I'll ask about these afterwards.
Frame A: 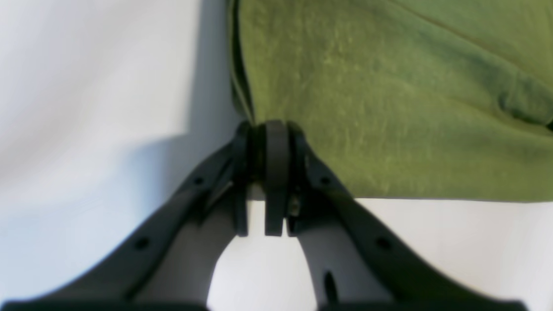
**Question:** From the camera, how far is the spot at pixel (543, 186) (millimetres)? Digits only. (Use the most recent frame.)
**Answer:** 254

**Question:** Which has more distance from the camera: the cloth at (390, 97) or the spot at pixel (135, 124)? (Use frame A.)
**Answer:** cloth at (390, 97)

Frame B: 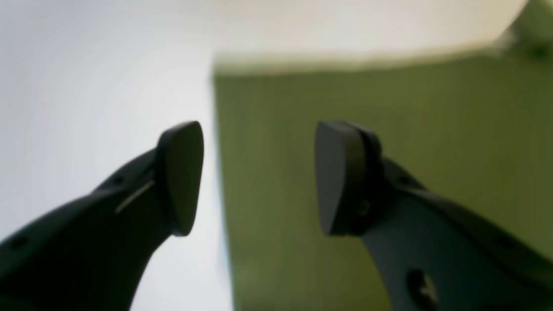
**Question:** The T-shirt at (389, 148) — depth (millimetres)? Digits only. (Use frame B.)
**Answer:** 290

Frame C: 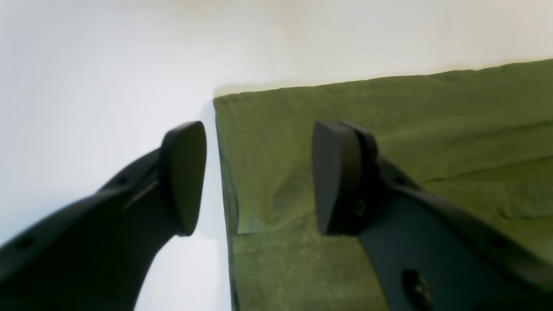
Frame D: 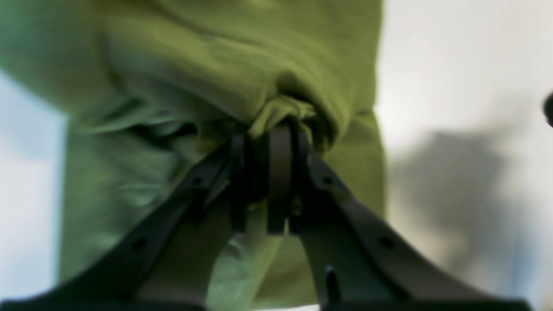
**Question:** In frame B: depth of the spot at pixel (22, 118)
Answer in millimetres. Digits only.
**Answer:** 272

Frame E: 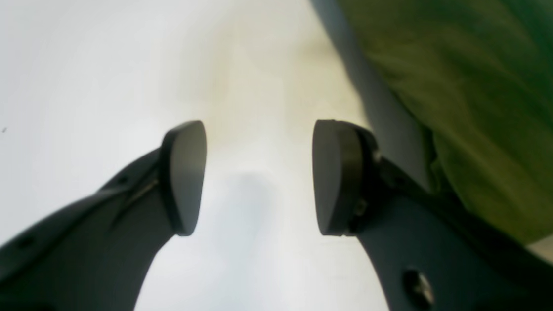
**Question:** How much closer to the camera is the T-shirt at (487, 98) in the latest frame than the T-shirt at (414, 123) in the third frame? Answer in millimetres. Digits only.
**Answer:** 70

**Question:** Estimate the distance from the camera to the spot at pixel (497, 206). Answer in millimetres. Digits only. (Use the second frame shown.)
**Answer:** 256

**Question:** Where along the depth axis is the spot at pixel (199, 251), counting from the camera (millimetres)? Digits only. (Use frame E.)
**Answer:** 139

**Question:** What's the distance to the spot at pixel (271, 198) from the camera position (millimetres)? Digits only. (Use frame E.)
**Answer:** 146

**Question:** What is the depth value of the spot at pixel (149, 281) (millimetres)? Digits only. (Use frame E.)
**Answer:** 134

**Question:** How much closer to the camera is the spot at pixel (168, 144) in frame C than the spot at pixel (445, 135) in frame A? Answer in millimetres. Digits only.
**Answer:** 98

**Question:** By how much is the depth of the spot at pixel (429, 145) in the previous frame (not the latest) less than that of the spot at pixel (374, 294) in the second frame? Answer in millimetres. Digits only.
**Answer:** 41

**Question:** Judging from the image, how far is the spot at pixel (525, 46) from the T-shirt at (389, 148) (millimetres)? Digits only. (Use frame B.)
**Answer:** 261

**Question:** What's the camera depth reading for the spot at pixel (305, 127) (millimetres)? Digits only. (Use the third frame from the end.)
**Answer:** 208

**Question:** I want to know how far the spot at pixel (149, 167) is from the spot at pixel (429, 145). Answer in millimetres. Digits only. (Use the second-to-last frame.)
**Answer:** 192

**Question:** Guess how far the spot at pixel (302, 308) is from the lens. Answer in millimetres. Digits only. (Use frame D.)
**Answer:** 167

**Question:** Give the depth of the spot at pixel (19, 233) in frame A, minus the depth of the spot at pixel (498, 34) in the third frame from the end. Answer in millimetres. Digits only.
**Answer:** -153

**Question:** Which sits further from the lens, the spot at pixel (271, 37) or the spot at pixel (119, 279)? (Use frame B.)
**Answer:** spot at pixel (271, 37)

